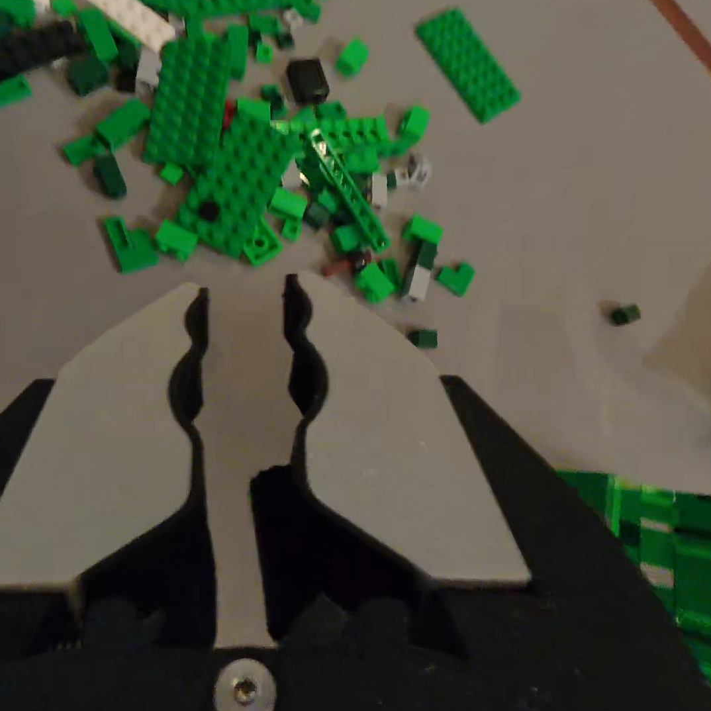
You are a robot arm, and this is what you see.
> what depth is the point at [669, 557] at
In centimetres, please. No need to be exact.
24 centimetres
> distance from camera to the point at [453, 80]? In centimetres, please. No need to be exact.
30 centimetres
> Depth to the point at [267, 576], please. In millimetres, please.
214 millimetres
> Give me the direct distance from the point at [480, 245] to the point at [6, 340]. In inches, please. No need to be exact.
9 inches
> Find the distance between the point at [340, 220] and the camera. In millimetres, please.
253 millimetres
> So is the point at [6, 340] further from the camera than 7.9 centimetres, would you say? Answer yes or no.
yes
